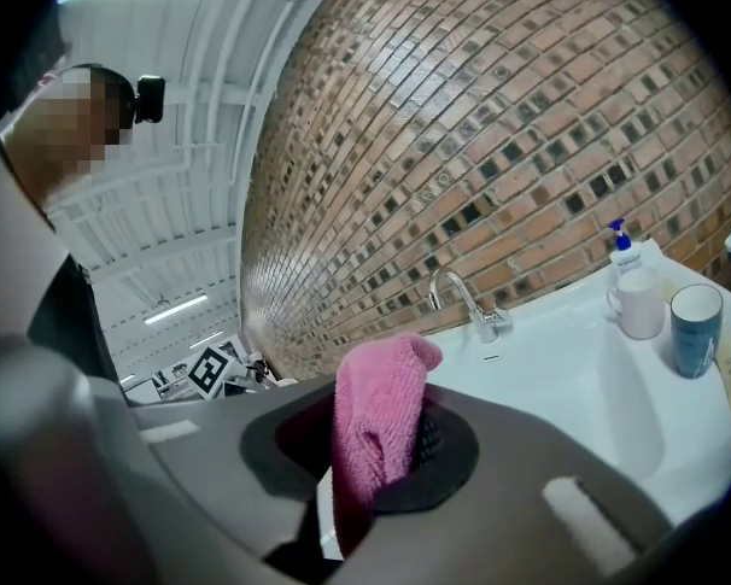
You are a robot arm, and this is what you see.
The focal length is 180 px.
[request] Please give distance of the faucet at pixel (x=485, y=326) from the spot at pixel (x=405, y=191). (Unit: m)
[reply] Roughly 0.46 metres.
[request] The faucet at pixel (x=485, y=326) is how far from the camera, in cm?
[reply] Roughly 44 centimetres.
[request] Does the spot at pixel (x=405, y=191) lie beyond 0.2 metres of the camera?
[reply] Yes.
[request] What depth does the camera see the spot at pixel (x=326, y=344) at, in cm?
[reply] Roughly 130 centimetres.
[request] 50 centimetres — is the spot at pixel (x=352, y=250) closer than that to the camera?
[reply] No.
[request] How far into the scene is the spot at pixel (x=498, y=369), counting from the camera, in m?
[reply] Roughly 0.39 metres.
